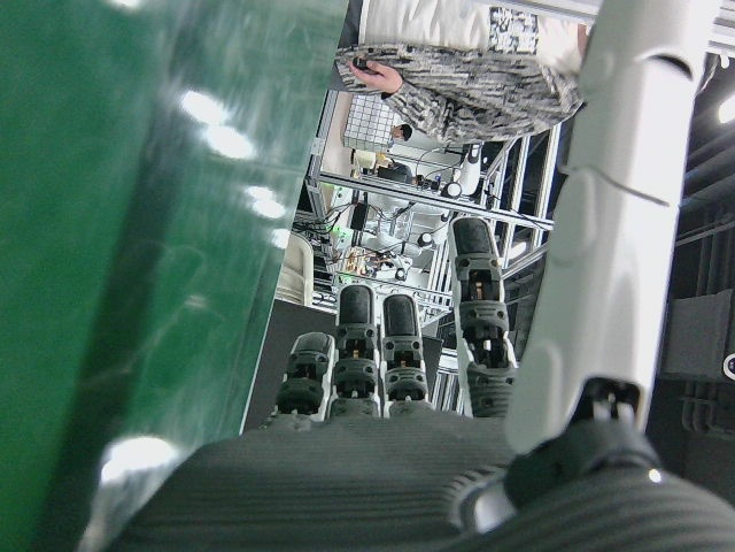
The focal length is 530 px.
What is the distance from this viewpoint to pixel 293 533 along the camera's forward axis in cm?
11.9

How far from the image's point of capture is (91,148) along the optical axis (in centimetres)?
9.9

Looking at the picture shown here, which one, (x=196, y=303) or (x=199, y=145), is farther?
(x=196, y=303)

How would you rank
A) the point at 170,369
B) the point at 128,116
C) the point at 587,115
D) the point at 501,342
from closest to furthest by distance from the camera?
the point at 128,116, the point at 587,115, the point at 170,369, the point at 501,342

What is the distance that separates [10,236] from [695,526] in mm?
134

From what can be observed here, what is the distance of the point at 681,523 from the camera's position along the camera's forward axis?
0.336 ft

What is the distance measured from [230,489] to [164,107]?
9.1cm

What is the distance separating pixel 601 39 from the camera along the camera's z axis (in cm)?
13.5

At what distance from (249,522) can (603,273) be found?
0.099 metres

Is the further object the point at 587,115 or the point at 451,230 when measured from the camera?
the point at 451,230

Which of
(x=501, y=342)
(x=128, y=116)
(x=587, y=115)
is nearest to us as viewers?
(x=128, y=116)

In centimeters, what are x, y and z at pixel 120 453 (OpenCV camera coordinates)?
(-6.8, 4.7, 14.5)

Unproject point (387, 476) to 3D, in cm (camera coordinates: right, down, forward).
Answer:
(0.5, 4.9, 13.2)

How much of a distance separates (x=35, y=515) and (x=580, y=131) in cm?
15.3

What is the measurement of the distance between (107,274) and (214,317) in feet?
0.253

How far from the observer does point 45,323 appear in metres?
0.100

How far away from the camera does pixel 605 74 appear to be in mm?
130

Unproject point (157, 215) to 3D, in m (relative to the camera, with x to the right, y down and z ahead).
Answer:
(-0.052, -0.016, 0.132)

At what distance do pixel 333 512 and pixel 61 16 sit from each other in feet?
0.363

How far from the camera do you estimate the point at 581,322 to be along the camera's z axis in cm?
12.1

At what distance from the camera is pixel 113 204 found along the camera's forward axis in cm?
11.1

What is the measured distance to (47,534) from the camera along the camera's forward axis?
4.72 inches

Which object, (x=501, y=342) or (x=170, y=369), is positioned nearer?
(x=170, y=369)
